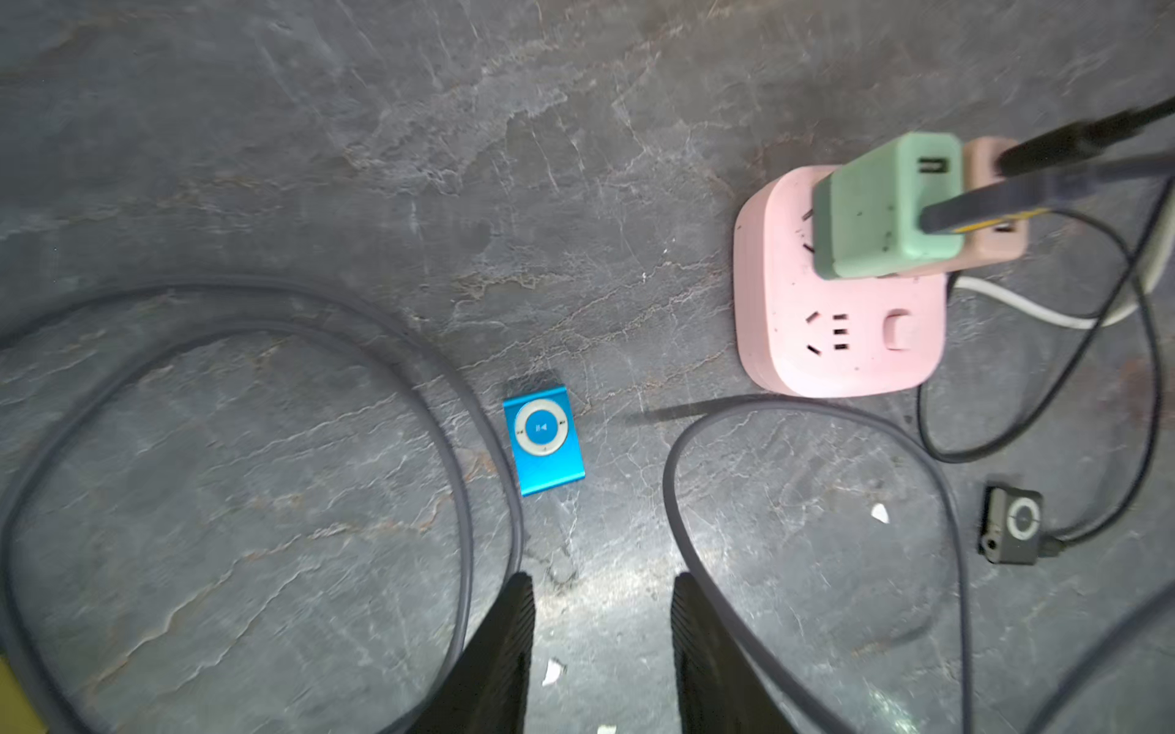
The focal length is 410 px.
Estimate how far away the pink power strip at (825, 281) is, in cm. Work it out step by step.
Real size: about 9.8 cm
Edges: (734, 281), (945, 281)
Apparent size = 945 - 734 = 211 px
Depth = focal length * real size / apparent size = 410 * 9.8 / 211 = 19.0 cm
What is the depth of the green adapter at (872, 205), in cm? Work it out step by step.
Real size: about 4.5 cm
Edges: (812, 207), (936, 203)
Apparent size = sqrt((936 - 812)^2 + (207 - 203)^2) = 124 px
Depth = focal length * real size / apparent size = 410 * 4.5 / 124 = 14.9 cm
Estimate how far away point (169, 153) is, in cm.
15.4
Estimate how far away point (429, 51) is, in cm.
17.3
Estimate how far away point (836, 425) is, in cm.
22.0
